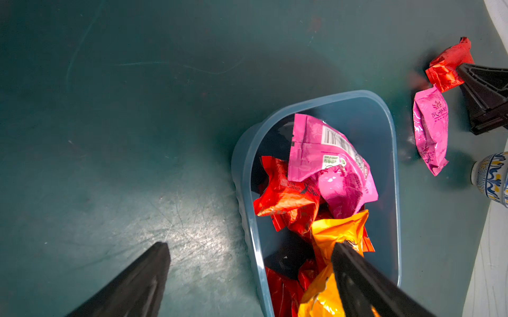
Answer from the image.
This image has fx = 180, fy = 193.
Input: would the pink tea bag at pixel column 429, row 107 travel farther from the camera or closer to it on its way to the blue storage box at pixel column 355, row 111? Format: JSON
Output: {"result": "closer"}
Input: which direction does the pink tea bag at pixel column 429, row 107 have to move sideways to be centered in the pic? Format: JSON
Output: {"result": "left"}
